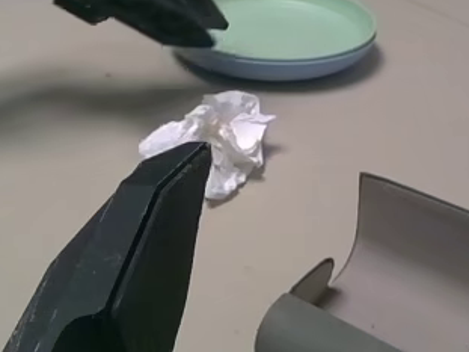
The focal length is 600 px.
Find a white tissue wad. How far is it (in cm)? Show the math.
Position in the image: (228, 120)
Opposite edges: (187, 114), (246, 177)
Size in the image = √((246 - 187)² + (177 - 114)²) = 86 px
Actual size ≈ 5.1 cm
Distance = focal length · actual size / size in the image = 600 · 5.1 / 86 = 35.6 cm
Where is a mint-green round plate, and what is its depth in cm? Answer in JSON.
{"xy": [293, 30], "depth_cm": 55.7}
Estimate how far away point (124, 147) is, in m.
0.372
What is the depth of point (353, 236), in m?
0.311
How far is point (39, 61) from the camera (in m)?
0.475
